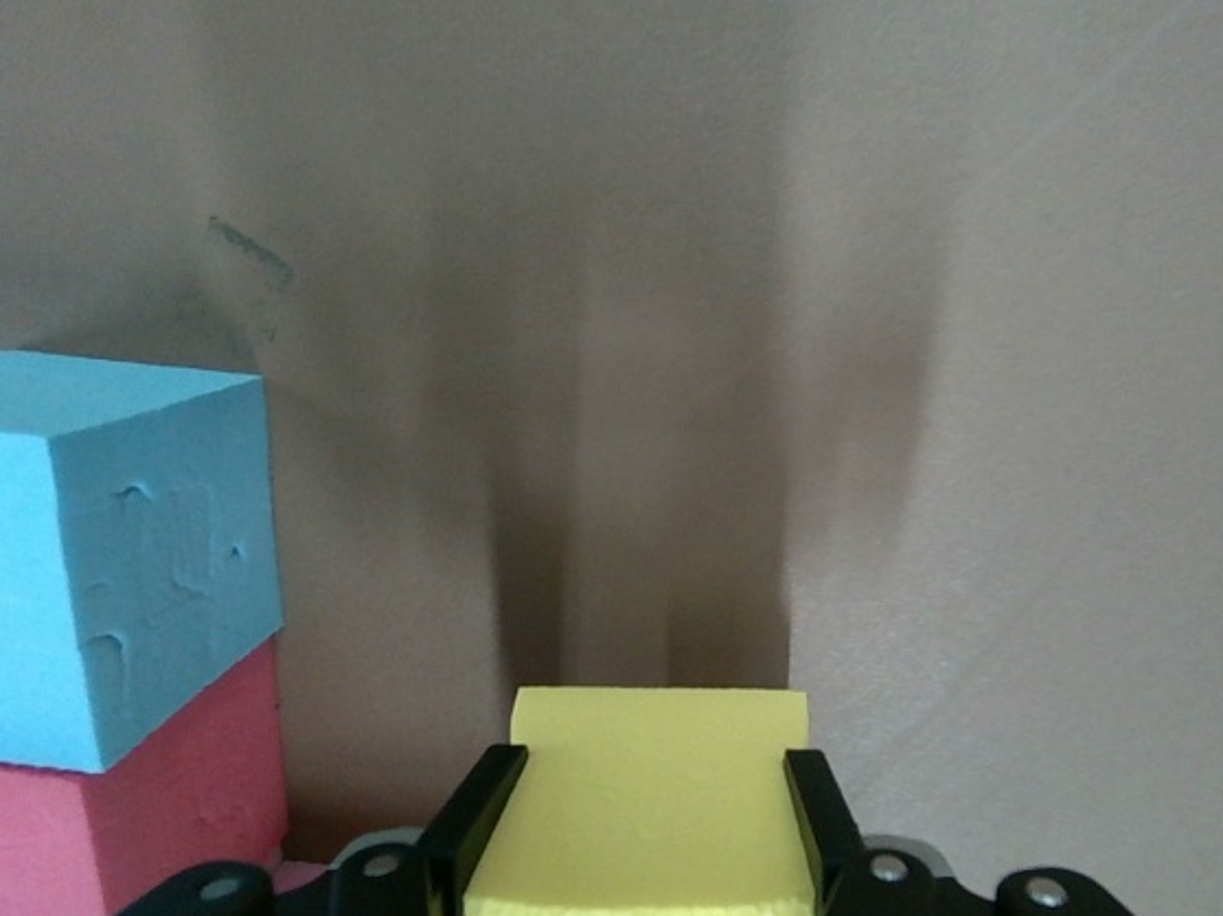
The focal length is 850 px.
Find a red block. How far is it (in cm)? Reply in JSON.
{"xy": [198, 796], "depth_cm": 18.0}
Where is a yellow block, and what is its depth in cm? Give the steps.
Position in the image: (641, 884)
Opposite edges: (487, 852), (801, 852)
Size in the image = 801 - 487 = 314 px
True size ≈ 4.9 cm
Depth = focal length * true size / size in the image = 850 * 4.9 / 314 = 13.3 cm
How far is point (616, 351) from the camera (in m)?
0.18
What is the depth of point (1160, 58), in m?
0.15
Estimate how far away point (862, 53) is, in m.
0.16
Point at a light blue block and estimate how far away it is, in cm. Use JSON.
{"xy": [139, 557], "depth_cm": 15.2}
